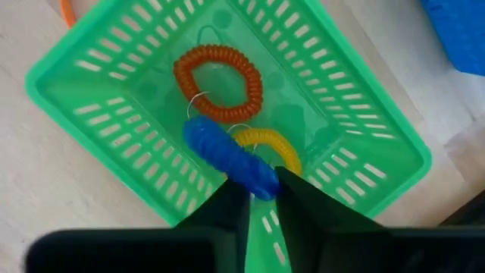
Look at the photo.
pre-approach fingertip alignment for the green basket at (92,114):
left by 81 mm; up by 25 mm
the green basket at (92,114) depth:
115 mm
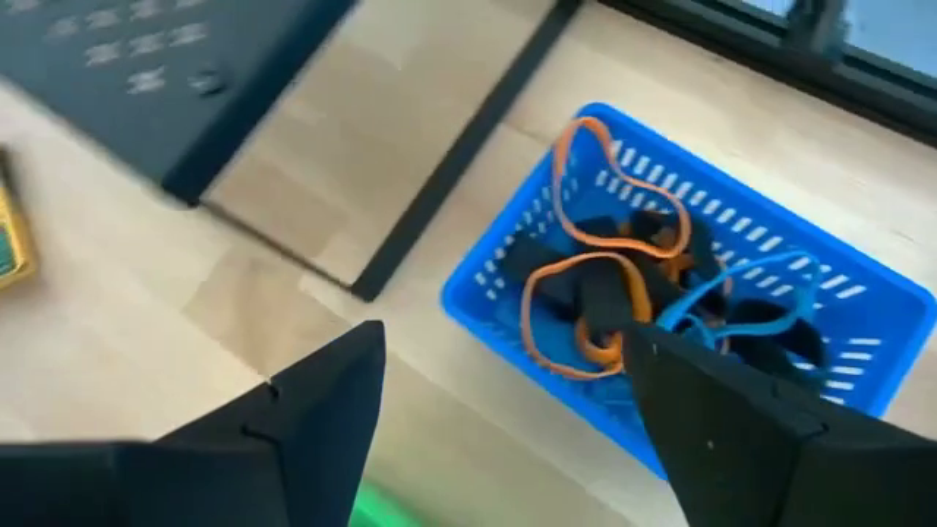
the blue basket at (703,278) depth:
199 mm
